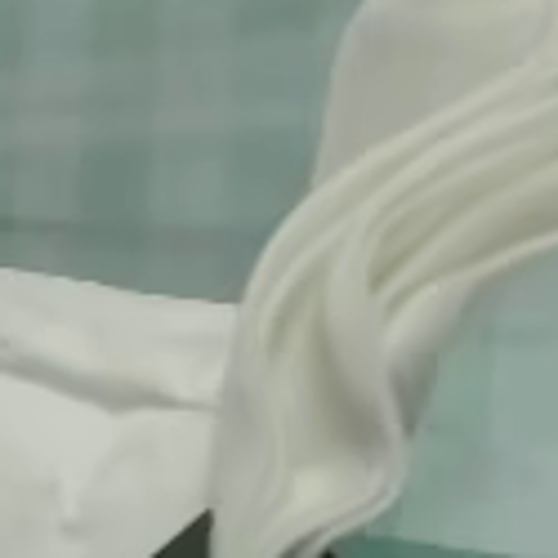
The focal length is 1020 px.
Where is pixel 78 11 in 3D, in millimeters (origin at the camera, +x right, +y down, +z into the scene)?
(-92, -122, 470)

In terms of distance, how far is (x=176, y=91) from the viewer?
434 millimetres

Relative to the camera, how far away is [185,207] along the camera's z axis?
426mm

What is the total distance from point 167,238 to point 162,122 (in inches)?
1.97

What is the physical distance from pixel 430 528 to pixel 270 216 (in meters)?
0.134

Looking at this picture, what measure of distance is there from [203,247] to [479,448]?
140 mm

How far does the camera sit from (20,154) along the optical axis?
47.8cm

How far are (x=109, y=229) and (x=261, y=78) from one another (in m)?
0.095

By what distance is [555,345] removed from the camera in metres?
0.342

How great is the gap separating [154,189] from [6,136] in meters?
0.095

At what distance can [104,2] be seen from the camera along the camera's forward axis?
1.516ft

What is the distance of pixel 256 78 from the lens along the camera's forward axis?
16.26 inches

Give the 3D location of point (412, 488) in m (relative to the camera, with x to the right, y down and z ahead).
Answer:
(0.048, 0.075, 0.362)

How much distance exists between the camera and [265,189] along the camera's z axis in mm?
405

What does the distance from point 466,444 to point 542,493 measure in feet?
0.099

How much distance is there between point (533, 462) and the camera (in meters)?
0.342

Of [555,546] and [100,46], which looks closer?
[555,546]

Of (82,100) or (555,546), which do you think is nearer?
(555,546)

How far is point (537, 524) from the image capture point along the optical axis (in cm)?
33.9

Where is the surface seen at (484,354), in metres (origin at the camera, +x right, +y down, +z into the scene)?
(0.070, 0.026, 0.355)
